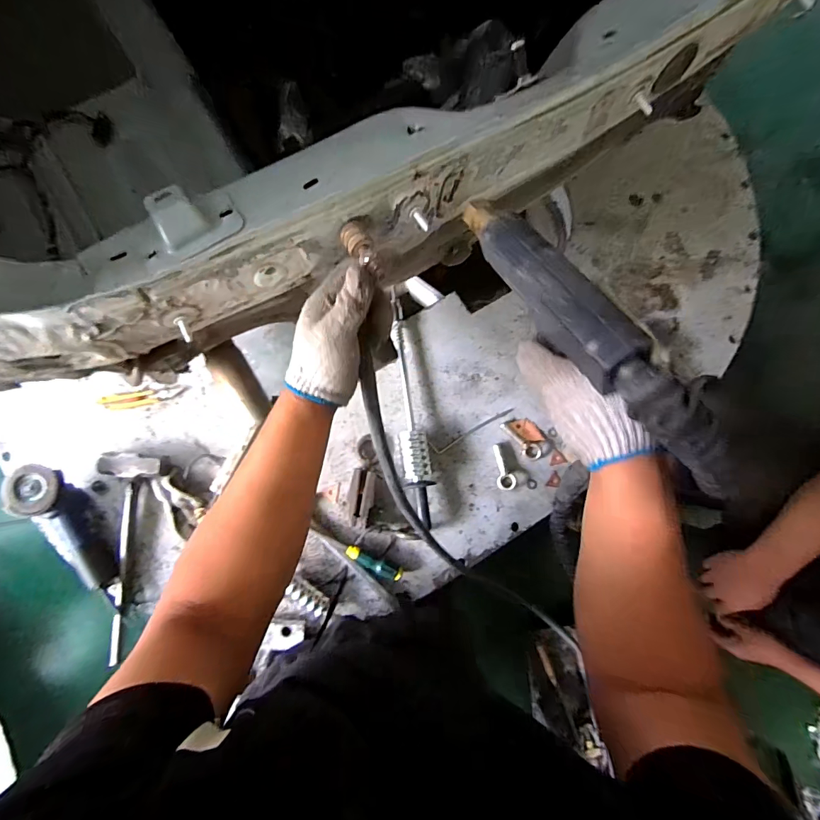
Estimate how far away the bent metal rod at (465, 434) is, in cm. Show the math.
Edge pixels: (430, 447), (513, 411)
Physical size ≈ 21.0 cm
Size in the image = sqrt((513 - 430)^2 + (447 - 411)^2) = 90 px
Focal length ≈ 410 px
Distance = focal length * physical size / size in the image = 410 * 21.0 / 90 = 95.7 cm
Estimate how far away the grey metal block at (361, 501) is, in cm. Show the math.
Edge pixels: (363, 467), (358, 527)
Physical size ≈ 13.1 cm
Size in the image = sqrt((363 - 358)^2 + (527 - 467)^2) = 60 px
Distance = focal length * physical size / size in the image = 410 * 13.1 / 60 = 89.5 cm
